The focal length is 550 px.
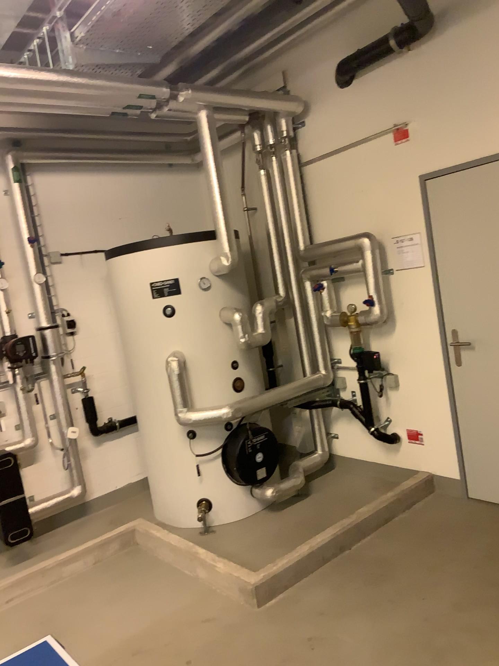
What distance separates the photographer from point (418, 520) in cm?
332

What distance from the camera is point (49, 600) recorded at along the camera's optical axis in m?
3.07

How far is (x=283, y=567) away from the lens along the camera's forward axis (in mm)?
2840

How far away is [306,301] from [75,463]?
85.1 inches

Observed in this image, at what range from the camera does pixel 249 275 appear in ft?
15.0

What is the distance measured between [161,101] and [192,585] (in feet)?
9.04

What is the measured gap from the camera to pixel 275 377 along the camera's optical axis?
452 cm

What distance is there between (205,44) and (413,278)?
1896 millimetres

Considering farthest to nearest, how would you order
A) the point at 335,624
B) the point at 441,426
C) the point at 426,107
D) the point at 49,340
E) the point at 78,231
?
the point at 78,231, the point at 49,340, the point at 441,426, the point at 426,107, the point at 335,624

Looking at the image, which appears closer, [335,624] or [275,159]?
[335,624]

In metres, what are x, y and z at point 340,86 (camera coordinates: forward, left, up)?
(3.53, -0.59, 1.53)

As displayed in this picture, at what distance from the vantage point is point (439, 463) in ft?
12.1

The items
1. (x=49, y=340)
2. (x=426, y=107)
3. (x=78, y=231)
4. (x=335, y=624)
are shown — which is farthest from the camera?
(x=78, y=231)

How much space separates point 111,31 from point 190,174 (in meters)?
2.35

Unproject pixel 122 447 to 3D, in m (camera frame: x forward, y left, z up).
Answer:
(4.53, 1.03, -1.00)

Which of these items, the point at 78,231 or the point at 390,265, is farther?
the point at 78,231

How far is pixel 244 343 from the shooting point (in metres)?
3.81

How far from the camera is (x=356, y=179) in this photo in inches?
146

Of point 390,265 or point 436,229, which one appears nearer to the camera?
point 436,229

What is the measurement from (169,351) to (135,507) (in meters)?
1.42

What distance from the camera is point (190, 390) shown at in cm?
369

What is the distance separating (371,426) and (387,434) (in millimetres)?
137

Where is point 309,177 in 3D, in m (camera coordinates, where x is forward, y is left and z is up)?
(4.03, -0.44, 1.08)
